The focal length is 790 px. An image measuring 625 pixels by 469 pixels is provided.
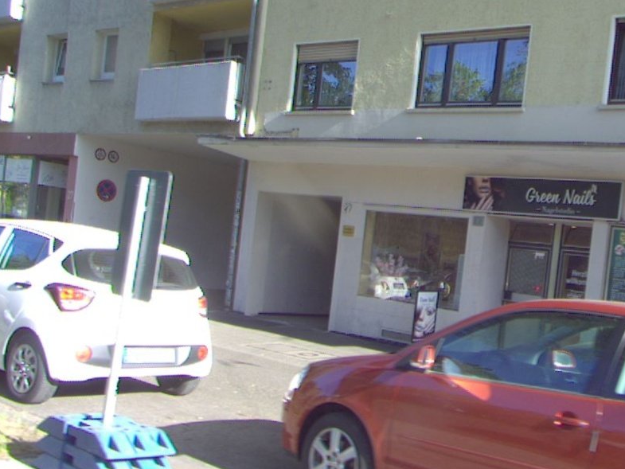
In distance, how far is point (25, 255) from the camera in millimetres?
8764

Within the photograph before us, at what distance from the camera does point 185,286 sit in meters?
7.91

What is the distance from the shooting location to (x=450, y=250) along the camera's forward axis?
1798 cm

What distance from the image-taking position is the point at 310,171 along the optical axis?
16479 millimetres

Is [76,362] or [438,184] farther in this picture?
[438,184]

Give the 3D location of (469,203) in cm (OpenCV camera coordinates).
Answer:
(276, -53, 1364)

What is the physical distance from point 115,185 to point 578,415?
813 inches

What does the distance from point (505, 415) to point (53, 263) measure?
457 centimetres

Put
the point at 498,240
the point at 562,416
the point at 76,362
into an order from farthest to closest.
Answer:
the point at 498,240 > the point at 76,362 > the point at 562,416

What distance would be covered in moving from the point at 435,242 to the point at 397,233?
1.31 meters

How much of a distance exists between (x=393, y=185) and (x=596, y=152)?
4919 millimetres

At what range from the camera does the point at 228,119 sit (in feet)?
58.5

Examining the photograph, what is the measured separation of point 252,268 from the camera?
17.6 m

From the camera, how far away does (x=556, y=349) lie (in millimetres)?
5354

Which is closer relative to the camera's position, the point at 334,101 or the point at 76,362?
the point at 76,362

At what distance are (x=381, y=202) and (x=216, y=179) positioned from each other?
1119cm

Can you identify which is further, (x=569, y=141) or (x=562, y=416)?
(x=569, y=141)

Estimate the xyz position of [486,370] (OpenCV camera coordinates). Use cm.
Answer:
(96, 73, 425)

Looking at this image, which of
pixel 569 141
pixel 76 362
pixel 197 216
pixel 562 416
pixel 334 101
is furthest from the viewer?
pixel 197 216

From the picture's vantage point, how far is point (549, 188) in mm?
12520

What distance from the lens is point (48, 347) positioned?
690 cm

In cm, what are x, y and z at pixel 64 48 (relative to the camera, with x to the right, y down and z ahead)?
(-669, -491, 2410)

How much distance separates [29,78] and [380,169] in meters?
13.1
